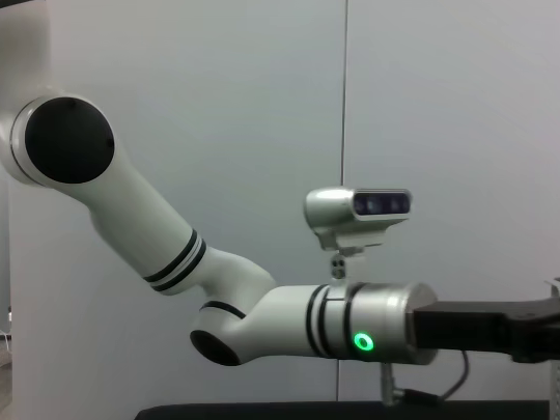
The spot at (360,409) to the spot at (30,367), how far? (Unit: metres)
I get 0.388 m.
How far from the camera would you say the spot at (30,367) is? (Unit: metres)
0.738 m from the camera.
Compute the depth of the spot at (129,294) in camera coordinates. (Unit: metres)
Depth: 0.746 m.
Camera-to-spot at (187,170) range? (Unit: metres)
I'd estimate 0.754 m.
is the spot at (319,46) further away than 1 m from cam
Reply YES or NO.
NO
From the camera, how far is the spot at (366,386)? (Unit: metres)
0.789 m or so.
